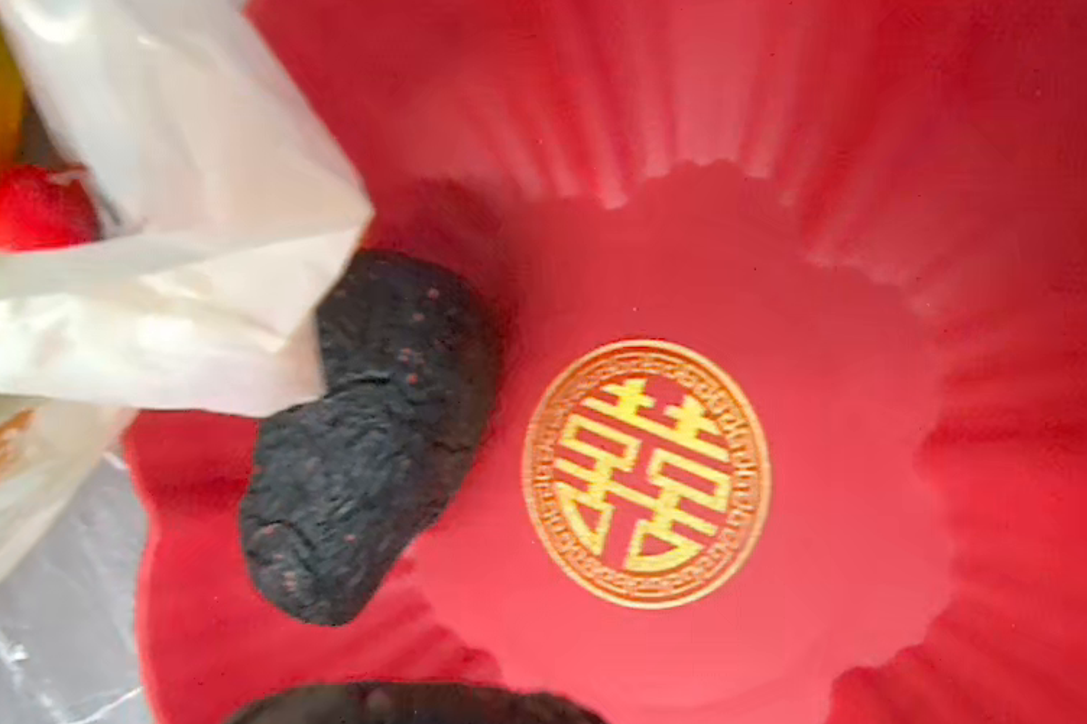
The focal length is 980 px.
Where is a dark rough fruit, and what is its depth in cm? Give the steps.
Location: (360, 470)
Opposite edges: (286, 610), (450, 273)
Size in pixels = sqrt((450 - 286)^2 + (610 - 273)^2) = 375 px
Physical size: about 8.2 cm
Distance = focal length * physical size / size in pixels = 980 * 8.2 / 375 = 21.4 cm
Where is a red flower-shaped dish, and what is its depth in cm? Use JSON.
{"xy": [918, 205], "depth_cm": 19.0}
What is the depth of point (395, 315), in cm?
21.3
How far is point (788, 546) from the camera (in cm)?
21.6
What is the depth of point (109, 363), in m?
0.158
